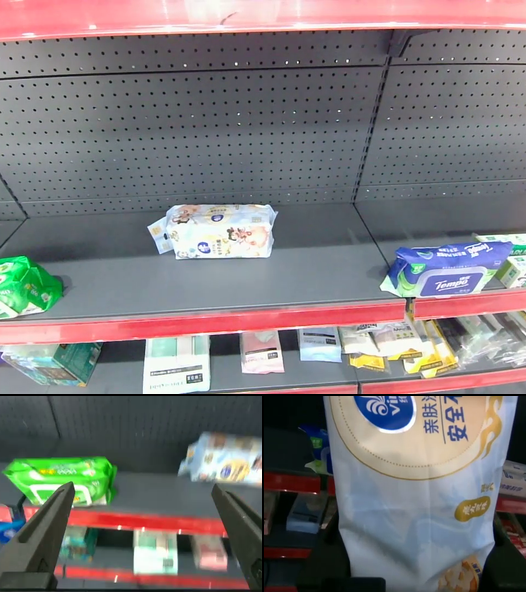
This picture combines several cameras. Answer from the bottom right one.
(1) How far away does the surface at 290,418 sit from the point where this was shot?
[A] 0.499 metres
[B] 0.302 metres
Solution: A
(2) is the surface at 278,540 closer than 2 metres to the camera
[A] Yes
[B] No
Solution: A
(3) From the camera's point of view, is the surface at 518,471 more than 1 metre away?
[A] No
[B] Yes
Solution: A
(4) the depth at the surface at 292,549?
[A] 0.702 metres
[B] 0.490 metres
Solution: A
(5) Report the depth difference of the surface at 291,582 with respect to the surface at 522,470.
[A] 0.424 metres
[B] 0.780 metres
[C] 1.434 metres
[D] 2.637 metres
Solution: A
